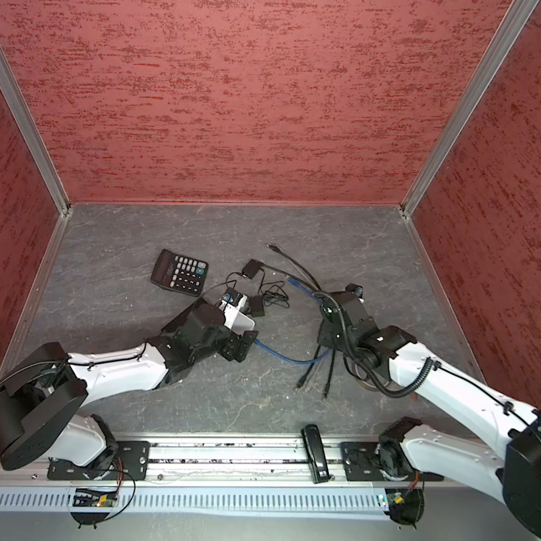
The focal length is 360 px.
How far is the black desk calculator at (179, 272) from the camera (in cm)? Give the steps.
Edges: (173, 291), (185, 254)
True span: about 11.7 cm
Span in the image = sqrt((185 - 173)^2 + (291 - 254)^2) = 39 px
Distance from the camera = focal length * true span / span in the image = 360 * 11.7 / 39 = 108.0 cm
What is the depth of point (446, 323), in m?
0.98
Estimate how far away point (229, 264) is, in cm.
108.8
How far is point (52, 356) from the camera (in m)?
0.47
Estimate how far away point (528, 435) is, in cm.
42.1
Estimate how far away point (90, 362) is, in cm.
50.1
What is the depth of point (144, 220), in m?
1.20
